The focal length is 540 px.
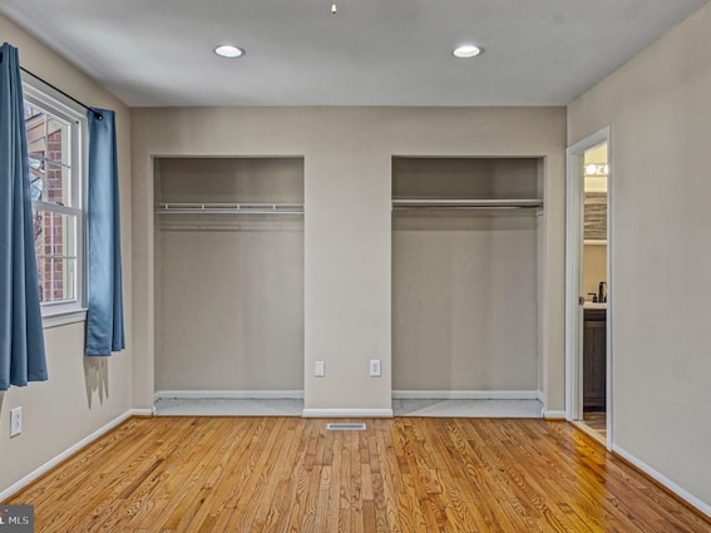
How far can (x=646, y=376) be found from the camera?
3.13m

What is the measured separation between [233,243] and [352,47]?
7.50 ft

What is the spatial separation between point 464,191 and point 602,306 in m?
1.52

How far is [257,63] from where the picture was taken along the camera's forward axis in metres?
3.39

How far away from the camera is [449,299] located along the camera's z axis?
4.87 meters

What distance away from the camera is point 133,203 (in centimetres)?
430

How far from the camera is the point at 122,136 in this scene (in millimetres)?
4161

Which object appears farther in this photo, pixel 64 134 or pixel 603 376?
pixel 603 376

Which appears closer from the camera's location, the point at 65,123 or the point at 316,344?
the point at 65,123

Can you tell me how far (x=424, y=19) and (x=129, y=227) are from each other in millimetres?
2782

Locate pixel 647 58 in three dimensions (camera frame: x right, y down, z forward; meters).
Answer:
(1.68, -1.20, 3.13)

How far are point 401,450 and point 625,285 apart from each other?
1.75 m

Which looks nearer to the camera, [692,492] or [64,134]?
[692,492]

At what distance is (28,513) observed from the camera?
8.56ft

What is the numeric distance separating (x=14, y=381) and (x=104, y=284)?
1.11 m

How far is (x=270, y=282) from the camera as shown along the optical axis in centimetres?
485

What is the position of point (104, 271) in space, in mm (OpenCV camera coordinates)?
(-1688, 34, 3613)

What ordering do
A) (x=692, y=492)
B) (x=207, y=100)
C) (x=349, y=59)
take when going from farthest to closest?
(x=207, y=100) > (x=349, y=59) > (x=692, y=492)

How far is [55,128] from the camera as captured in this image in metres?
3.40

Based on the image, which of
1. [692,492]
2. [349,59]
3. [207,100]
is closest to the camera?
[692,492]

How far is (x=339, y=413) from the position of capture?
428 centimetres

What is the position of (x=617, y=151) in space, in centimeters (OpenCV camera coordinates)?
(167, -74, 347)

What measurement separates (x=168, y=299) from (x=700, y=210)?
159 inches
